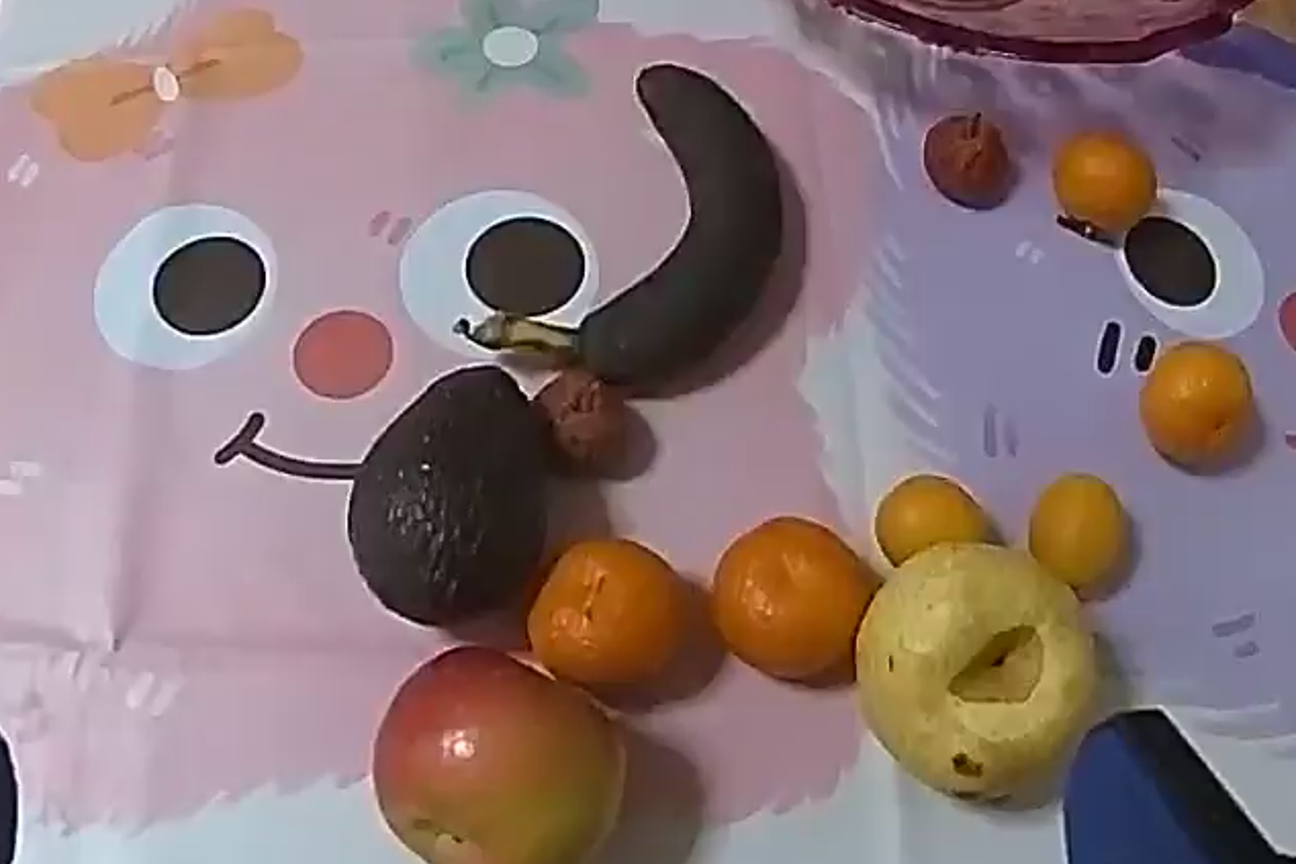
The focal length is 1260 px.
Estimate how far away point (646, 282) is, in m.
0.411
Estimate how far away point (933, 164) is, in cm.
44.7
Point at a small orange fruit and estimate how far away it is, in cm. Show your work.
Location: (790, 589)
Edges: (760, 668), (817, 524)
Span in pixels = sqrt((817 - 760)^2 + (668 - 524)^2) = 155 px
Physical span ≈ 4.5 cm
Distance from the camera = focal length * physical span / span in pixels = 1260 * 4.5 / 155 = 36.6 cm
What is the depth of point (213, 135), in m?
0.473
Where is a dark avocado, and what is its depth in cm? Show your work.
Location: (448, 497)
Edges: (440, 623), (456, 372)
Span in pixels = sqrt((456 - 440)^2 + (623 - 372)^2) = 252 px
Physical span ≈ 7.5 cm
Distance from the camera = focal length * physical span / span in pixels = 1260 * 7.5 / 252 = 37.5 cm
